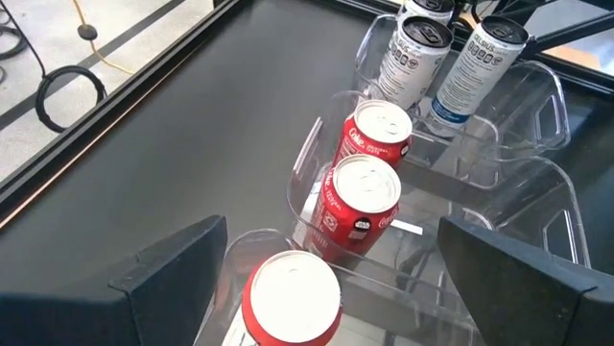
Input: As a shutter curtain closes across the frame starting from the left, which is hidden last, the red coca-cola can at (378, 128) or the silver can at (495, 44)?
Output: The silver can.
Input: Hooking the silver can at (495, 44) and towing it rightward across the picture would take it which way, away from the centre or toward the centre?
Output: Away from the centre.
